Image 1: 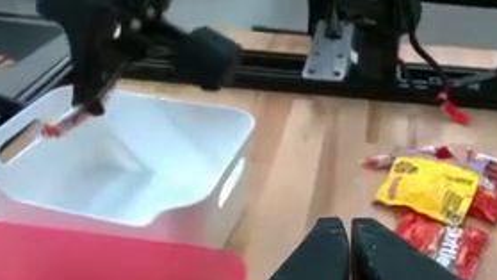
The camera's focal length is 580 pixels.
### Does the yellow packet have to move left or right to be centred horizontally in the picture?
left

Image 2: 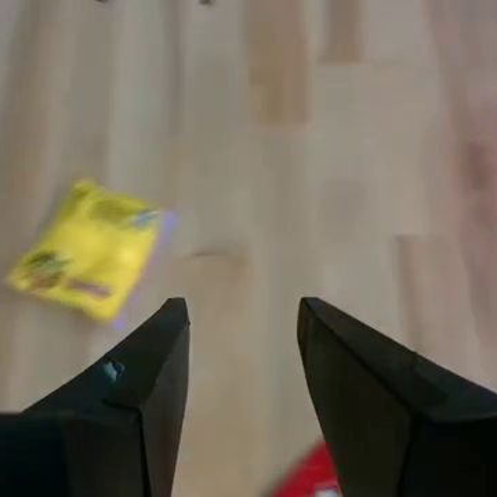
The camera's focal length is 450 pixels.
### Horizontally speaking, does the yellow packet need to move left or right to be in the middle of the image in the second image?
right

